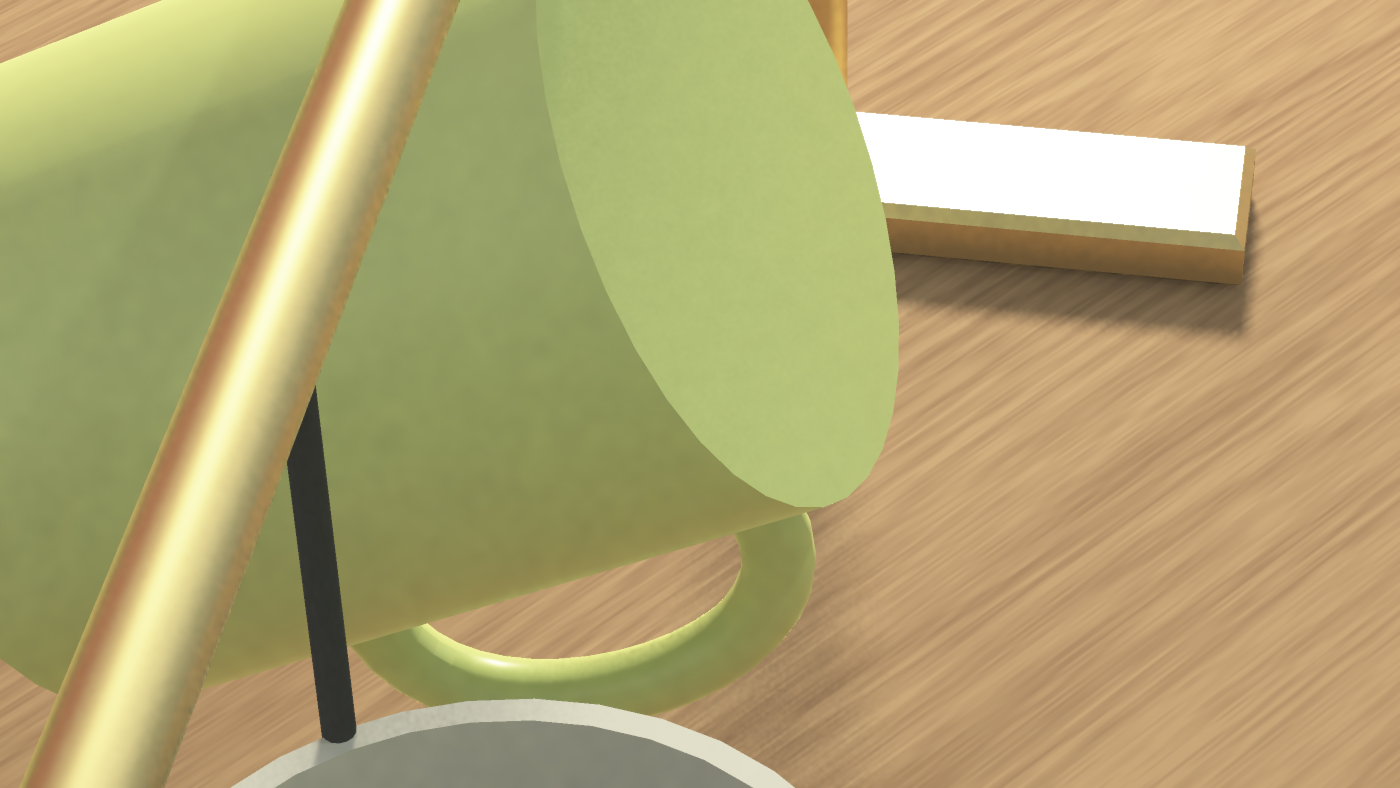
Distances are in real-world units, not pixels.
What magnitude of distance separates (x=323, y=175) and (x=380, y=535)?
116 millimetres

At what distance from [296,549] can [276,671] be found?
0.589 ft

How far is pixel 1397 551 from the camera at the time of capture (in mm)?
666

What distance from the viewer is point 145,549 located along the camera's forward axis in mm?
324

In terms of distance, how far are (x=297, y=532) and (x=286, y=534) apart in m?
0.100

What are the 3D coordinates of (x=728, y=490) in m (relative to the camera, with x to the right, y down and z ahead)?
(0.003, 0.011, 0.461)

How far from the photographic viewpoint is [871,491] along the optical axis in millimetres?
680

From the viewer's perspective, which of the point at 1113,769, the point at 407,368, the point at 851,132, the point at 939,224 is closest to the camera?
the point at 407,368

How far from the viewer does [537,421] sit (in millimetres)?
454

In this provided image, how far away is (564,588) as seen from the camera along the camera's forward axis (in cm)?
66.4

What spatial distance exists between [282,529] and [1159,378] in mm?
264

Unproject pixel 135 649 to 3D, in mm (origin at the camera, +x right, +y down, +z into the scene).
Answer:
(-45, 20, 315)

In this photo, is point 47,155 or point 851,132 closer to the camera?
point 47,155

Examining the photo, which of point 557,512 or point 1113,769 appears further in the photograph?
point 1113,769

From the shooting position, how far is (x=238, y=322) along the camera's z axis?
0.345m

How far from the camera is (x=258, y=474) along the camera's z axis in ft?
1.098

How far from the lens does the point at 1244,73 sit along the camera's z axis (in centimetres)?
76.7

